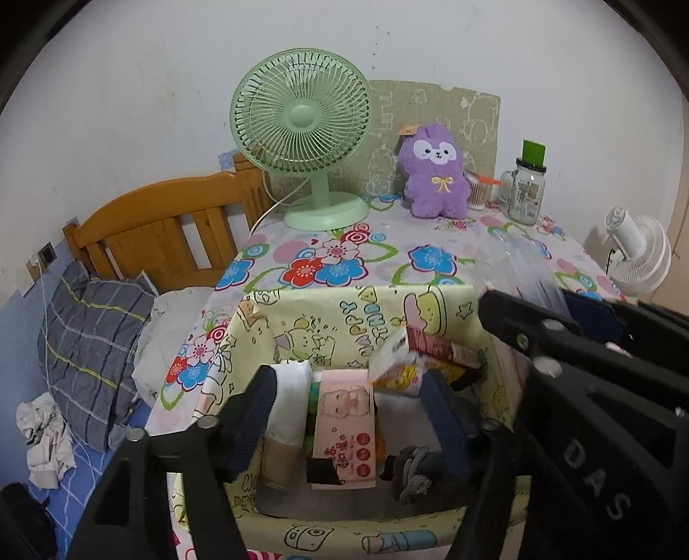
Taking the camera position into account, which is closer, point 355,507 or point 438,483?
point 438,483

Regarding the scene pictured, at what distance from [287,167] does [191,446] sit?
0.404 m

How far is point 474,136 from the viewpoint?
19.14 inches

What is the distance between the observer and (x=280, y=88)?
274 mm

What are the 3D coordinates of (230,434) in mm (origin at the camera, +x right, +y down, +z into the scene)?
(-36, 41, 68)

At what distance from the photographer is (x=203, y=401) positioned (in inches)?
4.63

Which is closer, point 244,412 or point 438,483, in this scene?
point 244,412

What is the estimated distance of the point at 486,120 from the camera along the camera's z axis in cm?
45.3

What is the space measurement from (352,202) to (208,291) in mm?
349

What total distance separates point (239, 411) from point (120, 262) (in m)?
1.028

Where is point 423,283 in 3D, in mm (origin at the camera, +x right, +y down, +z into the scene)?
(100, -23, 338)

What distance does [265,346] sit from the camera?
193 mm

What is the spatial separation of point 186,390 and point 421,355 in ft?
0.764

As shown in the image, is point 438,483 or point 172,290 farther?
point 172,290

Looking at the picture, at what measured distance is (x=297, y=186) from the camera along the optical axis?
23.49 inches

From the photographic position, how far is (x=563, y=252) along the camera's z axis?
1.272 feet

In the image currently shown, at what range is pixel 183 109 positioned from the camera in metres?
0.431

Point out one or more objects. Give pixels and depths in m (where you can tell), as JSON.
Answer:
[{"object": "pillow", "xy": [95, 345]}, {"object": "white roll", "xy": [289, 401], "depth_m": 0.168}, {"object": "yellow cartoon-print storage box", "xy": [345, 319], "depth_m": 0.189}, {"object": "floral tablecloth", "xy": [379, 254], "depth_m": 0.396}, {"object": "pink wipes pack", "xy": [345, 435], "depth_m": 0.157}]
